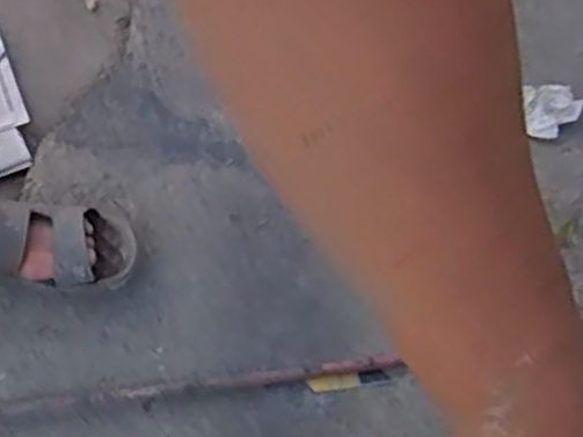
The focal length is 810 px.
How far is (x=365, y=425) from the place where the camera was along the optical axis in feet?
2.653

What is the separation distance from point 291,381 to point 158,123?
14.24 inches

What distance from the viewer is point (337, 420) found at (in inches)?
31.88

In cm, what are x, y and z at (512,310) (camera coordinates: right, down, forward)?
(6.5, 2.7, 24.4)

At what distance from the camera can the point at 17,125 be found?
3.169ft

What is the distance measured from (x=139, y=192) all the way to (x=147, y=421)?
0.886 feet

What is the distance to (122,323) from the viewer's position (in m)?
0.843

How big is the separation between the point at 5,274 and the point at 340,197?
0.663 m

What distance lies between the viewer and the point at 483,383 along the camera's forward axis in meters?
0.252

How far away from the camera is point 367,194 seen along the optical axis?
0.231 metres

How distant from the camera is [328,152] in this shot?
228 millimetres

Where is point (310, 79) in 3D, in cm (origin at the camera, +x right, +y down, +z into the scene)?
(0.5, -3.7, 21.7)

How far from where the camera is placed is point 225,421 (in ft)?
2.622

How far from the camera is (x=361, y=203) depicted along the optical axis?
0.766 ft

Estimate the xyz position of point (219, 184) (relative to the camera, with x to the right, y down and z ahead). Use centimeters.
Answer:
(-8.5, -3.9, 94.0)
